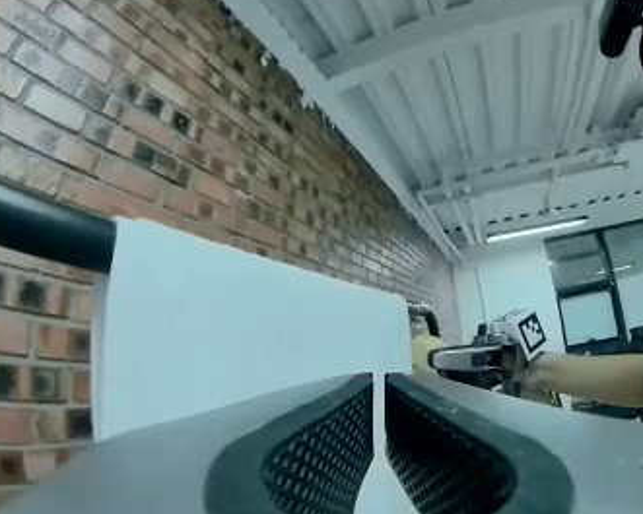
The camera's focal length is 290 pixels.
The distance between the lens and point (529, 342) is 34.8 cm.
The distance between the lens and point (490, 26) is 94.2 cm.
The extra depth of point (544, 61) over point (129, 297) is 109.0 cm.
